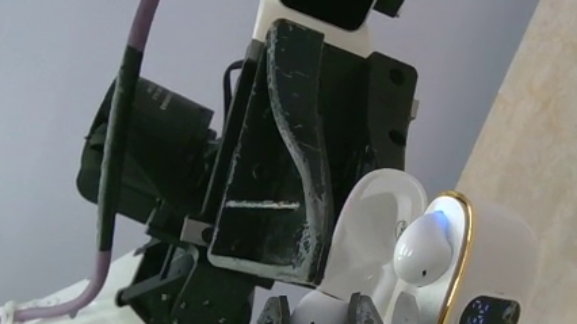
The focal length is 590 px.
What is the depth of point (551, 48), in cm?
57.5
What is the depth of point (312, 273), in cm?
15.8
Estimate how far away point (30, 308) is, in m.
0.385
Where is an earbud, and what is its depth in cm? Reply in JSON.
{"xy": [423, 252], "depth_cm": 14.1}
